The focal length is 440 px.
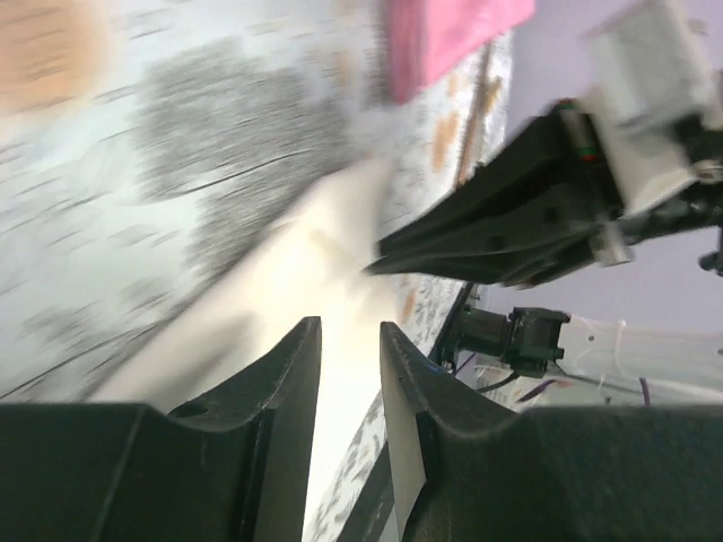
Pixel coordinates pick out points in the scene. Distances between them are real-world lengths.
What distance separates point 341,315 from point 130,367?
132mm

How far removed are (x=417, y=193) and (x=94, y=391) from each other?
0.926ft

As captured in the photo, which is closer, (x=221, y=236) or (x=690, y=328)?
(x=221, y=236)

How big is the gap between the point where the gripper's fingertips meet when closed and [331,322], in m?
0.093

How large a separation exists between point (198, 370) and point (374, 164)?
6.41 inches

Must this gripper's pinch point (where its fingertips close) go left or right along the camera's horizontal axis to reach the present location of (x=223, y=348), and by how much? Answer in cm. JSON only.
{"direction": "left", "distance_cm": 4.8}

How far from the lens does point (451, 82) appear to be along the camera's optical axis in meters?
0.386

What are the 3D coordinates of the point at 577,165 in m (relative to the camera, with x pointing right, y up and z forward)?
(0.097, 0.047, 0.189)

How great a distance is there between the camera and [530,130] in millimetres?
196

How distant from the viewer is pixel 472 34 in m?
0.361

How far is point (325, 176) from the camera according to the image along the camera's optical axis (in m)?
0.218

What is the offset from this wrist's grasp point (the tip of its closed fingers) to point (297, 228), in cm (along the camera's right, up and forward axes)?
(-2.3, 3.9, 4.8)

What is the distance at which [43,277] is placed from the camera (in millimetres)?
105

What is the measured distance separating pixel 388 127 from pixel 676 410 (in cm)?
26.3

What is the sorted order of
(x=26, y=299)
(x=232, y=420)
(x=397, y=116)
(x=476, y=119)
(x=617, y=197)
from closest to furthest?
(x=232, y=420) → (x=26, y=299) → (x=617, y=197) → (x=397, y=116) → (x=476, y=119)

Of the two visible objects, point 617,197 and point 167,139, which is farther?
point 617,197

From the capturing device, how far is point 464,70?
419 mm

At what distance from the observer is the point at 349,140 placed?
0.764 feet

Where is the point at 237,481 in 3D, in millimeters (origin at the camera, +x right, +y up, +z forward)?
(-14, -25, 54)

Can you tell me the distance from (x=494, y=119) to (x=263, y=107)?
1.689ft

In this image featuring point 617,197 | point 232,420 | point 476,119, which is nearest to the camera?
point 232,420

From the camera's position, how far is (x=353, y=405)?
0.288m

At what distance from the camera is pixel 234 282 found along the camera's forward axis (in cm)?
16.9

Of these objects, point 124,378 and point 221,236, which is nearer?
point 124,378

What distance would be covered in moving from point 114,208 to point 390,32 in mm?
190

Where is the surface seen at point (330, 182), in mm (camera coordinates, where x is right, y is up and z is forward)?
(-11, 46, 221)

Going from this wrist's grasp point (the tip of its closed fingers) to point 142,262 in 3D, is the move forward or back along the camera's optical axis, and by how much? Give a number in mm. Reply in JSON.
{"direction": "back", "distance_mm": 20}
